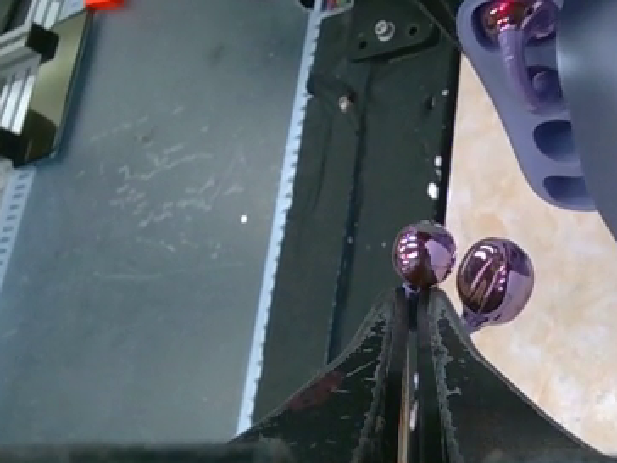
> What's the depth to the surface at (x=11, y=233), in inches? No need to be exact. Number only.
29
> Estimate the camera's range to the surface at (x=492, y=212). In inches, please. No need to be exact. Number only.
15
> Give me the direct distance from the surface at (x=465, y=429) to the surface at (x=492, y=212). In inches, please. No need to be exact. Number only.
13
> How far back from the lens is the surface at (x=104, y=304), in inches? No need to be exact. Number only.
24
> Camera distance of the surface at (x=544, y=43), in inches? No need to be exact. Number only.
5
